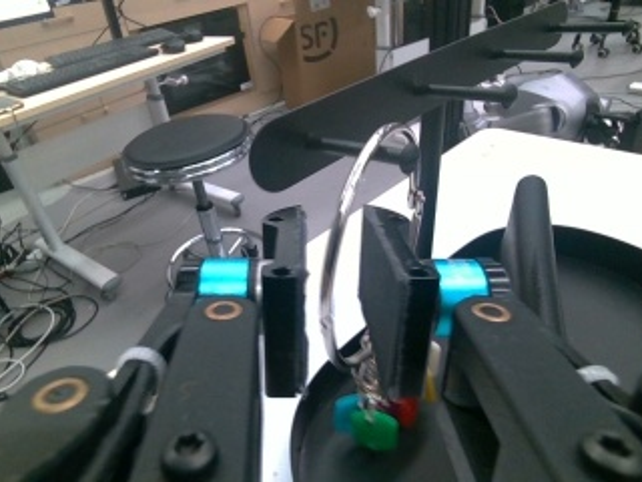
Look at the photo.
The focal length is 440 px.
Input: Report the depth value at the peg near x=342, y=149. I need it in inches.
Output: 6.0 inches.
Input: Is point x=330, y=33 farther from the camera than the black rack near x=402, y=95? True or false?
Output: True.
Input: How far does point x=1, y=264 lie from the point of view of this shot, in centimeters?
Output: 150.6 centimeters.
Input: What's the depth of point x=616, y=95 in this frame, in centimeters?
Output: 224.5 centimeters.
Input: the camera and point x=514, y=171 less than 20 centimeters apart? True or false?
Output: False.
